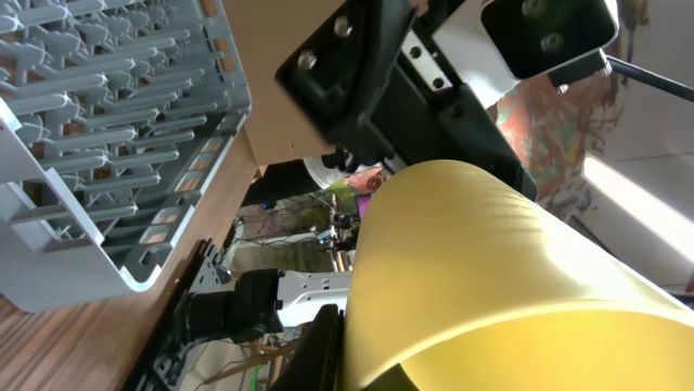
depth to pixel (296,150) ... 92 centimetres
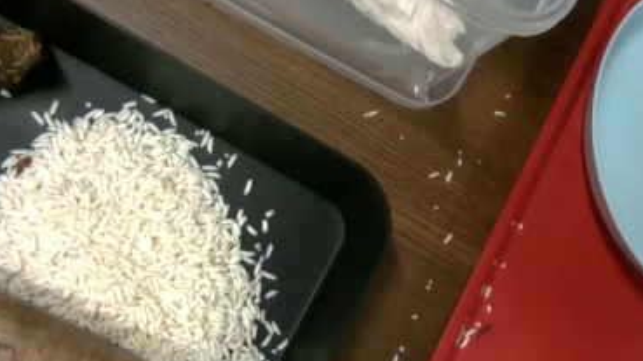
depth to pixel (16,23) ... 24 centimetres
